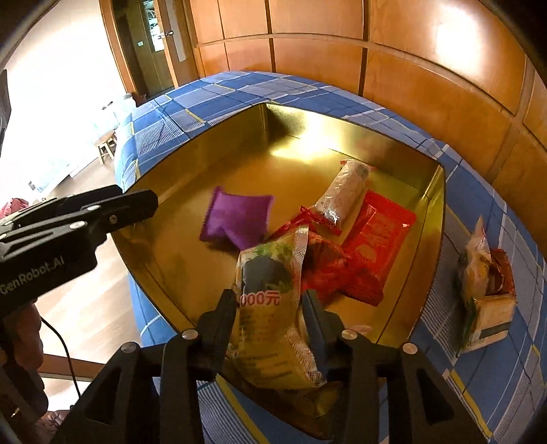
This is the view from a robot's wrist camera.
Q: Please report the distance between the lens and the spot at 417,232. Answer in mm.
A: 182 millimeters from the camera.
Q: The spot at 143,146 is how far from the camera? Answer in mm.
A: That's 349 millimeters.
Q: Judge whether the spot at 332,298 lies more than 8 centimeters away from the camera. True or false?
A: True
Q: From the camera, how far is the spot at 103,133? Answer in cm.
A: Close to 137.7 centimeters.
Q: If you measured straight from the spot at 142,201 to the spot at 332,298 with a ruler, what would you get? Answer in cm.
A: Roughly 15.3 centimeters in a straight line.
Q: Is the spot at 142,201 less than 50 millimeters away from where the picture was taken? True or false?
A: False
